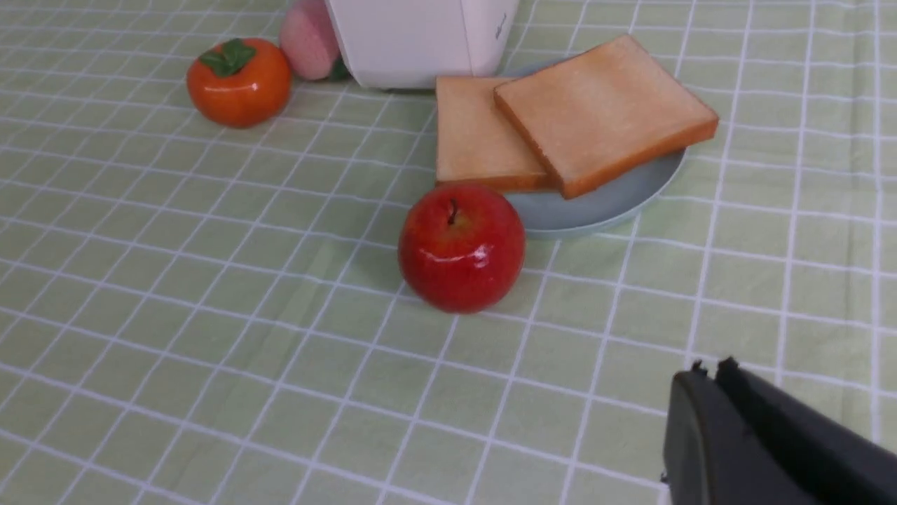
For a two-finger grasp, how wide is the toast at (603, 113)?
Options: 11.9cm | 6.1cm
11.9cm

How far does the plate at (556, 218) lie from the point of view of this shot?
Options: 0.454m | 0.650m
0.454m

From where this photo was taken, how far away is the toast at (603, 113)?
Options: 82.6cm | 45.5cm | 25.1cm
45.5cm

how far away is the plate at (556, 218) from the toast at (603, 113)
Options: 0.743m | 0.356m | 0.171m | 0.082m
0.082m

